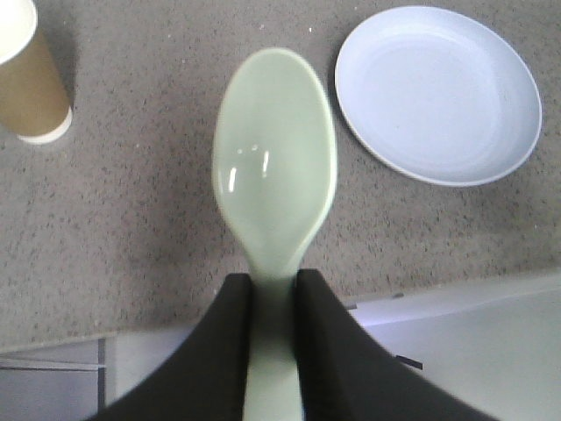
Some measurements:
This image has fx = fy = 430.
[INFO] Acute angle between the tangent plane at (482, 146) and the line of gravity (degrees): 90 degrees
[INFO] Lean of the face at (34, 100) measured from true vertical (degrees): 8 degrees
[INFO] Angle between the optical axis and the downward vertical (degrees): 22 degrees
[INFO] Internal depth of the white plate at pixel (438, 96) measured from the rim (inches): 0.7 in
